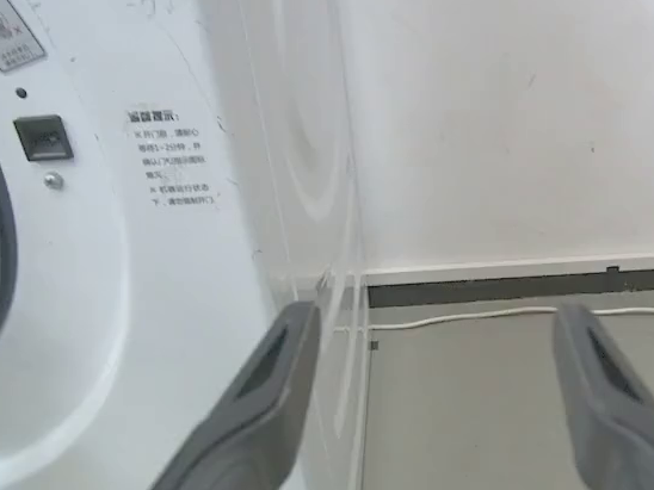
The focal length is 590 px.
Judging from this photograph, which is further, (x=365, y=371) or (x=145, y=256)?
(x=365, y=371)

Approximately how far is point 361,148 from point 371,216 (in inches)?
4.22

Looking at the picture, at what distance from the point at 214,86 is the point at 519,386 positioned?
62.9 cm

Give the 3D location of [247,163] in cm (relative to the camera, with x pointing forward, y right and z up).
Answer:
(29.4, -3.7, 3.9)

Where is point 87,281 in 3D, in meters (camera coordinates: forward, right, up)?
(0.346, -0.131, -0.021)

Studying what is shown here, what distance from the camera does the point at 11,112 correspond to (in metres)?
0.306

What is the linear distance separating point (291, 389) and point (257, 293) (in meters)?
0.225

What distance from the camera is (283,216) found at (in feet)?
1.180

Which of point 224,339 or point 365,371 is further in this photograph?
point 365,371

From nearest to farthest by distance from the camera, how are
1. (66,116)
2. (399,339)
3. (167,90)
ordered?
(167,90) → (66,116) → (399,339)

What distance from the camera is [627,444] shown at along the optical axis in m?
0.074

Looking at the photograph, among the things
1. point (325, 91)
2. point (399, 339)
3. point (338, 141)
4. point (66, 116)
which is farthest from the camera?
point (399, 339)

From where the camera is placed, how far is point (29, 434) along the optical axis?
16.21 inches

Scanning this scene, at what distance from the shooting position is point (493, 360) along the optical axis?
2.631 feet

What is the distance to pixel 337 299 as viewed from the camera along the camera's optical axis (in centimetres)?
55.1

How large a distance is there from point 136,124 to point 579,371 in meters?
0.238

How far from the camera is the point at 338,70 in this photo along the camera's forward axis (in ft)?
2.347

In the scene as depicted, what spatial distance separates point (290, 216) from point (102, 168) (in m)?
0.113

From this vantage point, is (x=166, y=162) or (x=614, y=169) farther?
(x=614, y=169)

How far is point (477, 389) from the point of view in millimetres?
762

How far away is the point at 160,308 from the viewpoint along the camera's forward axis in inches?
12.83

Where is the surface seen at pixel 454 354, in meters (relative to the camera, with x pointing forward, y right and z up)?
(0.830, 0.185, -0.160)

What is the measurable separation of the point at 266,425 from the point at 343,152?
0.634 m
